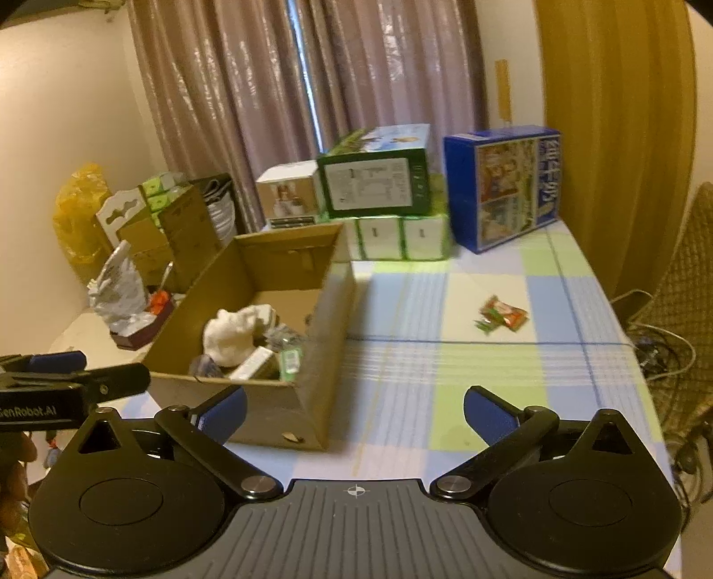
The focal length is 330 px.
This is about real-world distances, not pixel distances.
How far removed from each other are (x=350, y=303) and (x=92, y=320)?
1460mm

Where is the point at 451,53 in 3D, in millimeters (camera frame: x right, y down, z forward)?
(425, -1133, 1116)

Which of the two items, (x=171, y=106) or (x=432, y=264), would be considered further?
(x=171, y=106)

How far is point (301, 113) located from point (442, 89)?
2.246 ft

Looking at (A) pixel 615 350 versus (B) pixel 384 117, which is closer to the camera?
(A) pixel 615 350

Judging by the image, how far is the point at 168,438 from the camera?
7.1cm

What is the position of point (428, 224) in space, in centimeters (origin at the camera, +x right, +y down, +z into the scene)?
(13.5, -15.4, 59.1)

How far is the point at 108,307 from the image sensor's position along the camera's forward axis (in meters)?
1.027

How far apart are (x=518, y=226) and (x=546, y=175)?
0.136m

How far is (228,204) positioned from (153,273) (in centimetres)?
58.8

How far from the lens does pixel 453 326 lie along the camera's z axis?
49.3 centimetres

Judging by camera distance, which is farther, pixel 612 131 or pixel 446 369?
pixel 612 131

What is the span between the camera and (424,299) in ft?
1.823

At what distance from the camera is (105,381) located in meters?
0.143

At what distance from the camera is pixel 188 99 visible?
145.7cm

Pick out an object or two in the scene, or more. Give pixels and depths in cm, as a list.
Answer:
- checked tablecloth (446, 401): 39.4 cm

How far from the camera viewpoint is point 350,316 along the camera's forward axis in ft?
1.821

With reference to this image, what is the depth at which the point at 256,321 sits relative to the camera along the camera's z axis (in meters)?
0.525
